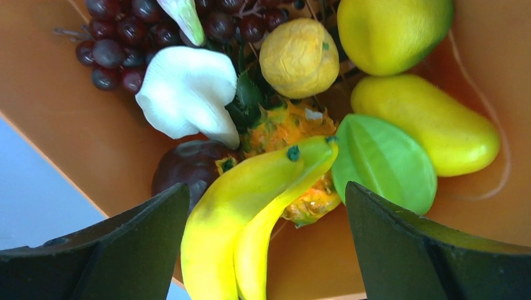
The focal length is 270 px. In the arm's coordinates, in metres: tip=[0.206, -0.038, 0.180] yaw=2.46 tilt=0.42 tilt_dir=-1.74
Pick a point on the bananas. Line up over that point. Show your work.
Bananas: at (250, 207)
Where the gripper would land: (266, 183)
Error right in the image ~ -0.008 m
Error up in the image ~ -0.013 m
Image right, in the arm's axes = (cos(yaw), sin(yaw)) = (cos(2.46), sin(2.46)) = (-0.777, 0.630)
Image up, in the arm's axes = (-sin(yaw), cos(yaw)) = (-0.630, -0.777)
Move = error right * image right + error up * image up = -0.008 * (-0.777, 0.630) + (-0.013) * (-0.630, -0.777) = (0.014, 0.005) m
New position = tip + move = (0.206, -0.038) + (0.014, 0.005) = (0.220, -0.033) m
Length of the move = sqrt(0.014**2 + 0.005**2) = 0.015 m
Already lined up (within 0.02 m)? 0.015 < 0.02, so yes
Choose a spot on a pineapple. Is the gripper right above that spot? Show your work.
Pineapple: at (282, 125)
Where the gripper would land: (266, 183)
Error right in the image ~ -0.005 m, after correcting for the viewing angle (in raw pixels, the point is right of the landing spot)
Error up in the image ~ 0.001 m
Image right, in the arm's axes = (cos(yaw), sin(yaw)) = (cos(2.46), sin(2.46)) = (-0.777, 0.630)
Image up, in the arm's axes = (-sin(yaw), cos(yaw)) = (-0.630, -0.777)
Move = error right * image right + error up * image up = -0.005 * (-0.777, 0.630) + 0.001 * (-0.630, -0.777) = (0.003, -0.004) m
New position = tip + move = (0.206, -0.038) + (0.003, -0.004) = (0.209, -0.042) m
Length of the move = sqrt(0.003**2 + (-0.004)**2) = 0.005 m
Lined up (within 0.02 m)? 0.005 < 0.02, so yes
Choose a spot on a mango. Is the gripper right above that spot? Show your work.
Mango: at (426, 125)
Where the gripper would land: (266, 183)
Error right in the image ~ 0.093 m
Error up in the image ~ 0.017 m
Image right, in the arm's axes = (cos(yaw), sin(yaw)) = (cos(2.46), sin(2.46)) = (-0.777, 0.630)
Image up, in the arm's axes = (-sin(yaw), cos(yaw)) = (-0.630, -0.777)
Move = error right * image right + error up * image up = 0.093 * (-0.777, 0.630) + 0.017 * (-0.630, -0.777) = (-0.083, 0.045) m
New position = tip + move = (0.206, -0.038) + (-0.083, 0.045) = (0.123, 0.007) m
Length of the move = sqrt((-0.083)**2 + 0.045**2) = 0.094 m
Lined up (within 0.02 m)? 0.094 >= 0.02, so no
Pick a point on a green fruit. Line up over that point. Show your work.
Green fruit: at (382, 162)
Where the gripper would land: (266, 183)
Error right in the image ~ 0.067 m
Error up in the image ~ -0.003 m
Image right, in the arm's axes = (cos(yaw), sin(yaw)) = (cos(2.46), sin(2.46)) = (-0.777, 0.630)
Image up, in the arm's axes = (-sin(yaw), cos(yaw)) = (-0.630, -0.777)
Move = error right * image right + error up * image up = 0.067 * (-0.777, 0.630) + (-0.003) * (-0.630, -0.777) = (-0.050, 0.045) m
New position = tip + move = (0.206, -0.038) + (-0.050, 0.045) = (0.156, 0.007) m
Length of the move = sqrt((-0.050)**2 + 0.045**2) = 0.067 m
Already lined up (within 0.02 m)? 0.067 >= 0.02, so no
